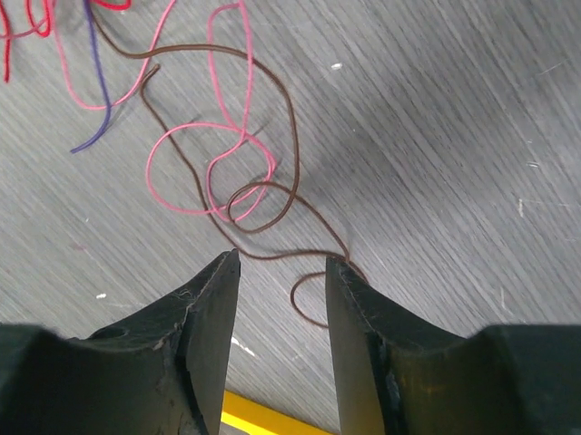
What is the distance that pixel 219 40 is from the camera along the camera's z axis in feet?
0.520

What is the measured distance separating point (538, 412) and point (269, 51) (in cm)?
15.3

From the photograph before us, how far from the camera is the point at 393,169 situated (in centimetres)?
16.7

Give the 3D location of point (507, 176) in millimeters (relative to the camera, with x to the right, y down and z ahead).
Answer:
(88, -17, 159)

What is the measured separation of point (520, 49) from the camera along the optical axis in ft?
0.453

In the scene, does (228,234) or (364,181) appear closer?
(364,181)

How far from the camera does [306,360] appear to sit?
22.9cm

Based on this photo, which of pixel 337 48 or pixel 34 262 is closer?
pixel 337 48

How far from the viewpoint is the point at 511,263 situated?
0.175 meters

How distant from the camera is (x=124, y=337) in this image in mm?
70

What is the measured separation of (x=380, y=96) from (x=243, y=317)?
0.141m

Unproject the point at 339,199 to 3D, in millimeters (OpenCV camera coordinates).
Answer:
(22, -8, 179)

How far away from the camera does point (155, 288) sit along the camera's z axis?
22.9 centimetres

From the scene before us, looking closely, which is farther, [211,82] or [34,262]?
[34,262]

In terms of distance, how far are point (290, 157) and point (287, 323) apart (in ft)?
0.318

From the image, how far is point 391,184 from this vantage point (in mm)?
171

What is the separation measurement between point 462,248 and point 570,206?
4.5 centimetres

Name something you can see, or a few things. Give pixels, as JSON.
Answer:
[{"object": "brown cable", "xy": [297, 156]}]
